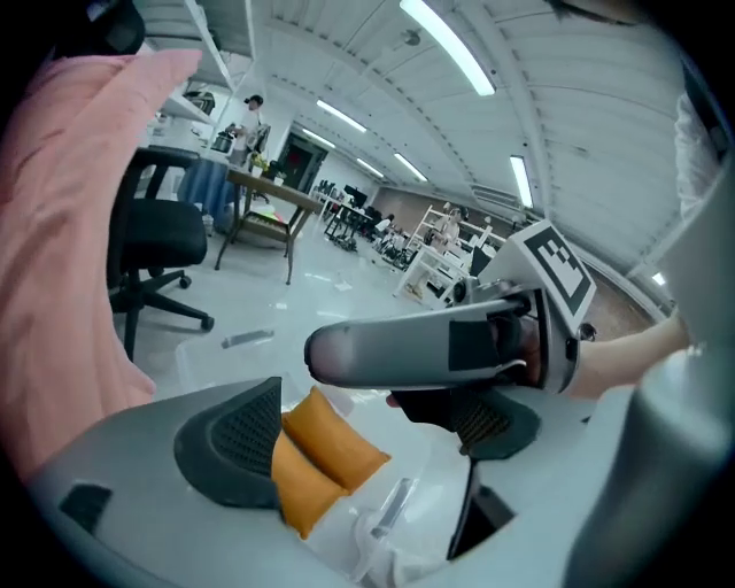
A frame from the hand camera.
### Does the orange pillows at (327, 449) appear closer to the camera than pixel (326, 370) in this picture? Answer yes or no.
No

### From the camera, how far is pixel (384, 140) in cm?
That's 376.0cm.

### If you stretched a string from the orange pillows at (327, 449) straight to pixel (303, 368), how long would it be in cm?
Estimated: 41.9cm.

